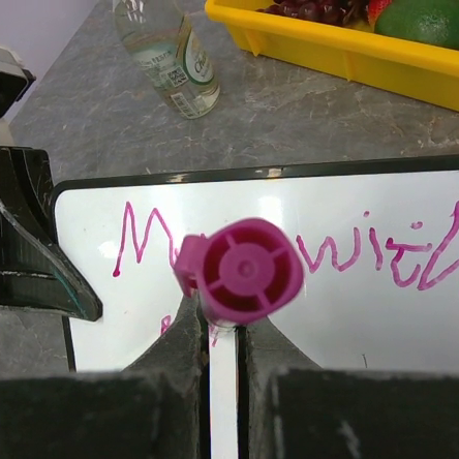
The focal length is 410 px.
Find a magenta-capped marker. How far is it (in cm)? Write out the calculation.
Pixel: (245, 269)
Edges: (224, 227), (255, 320)
Span in pixels = sqrt((255 - 224)^2 + (320 - 227)^2) = 98 px
Real span: about 1.8 cm
Distance from the camera = focal length * real span / span in pixels = 410 * 1.8 / 98 = 7.5 cm
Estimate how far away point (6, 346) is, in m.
0.414
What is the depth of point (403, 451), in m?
0.031
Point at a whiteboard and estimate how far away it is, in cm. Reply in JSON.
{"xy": [433, 266], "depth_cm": 15.9}
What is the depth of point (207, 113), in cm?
44.8
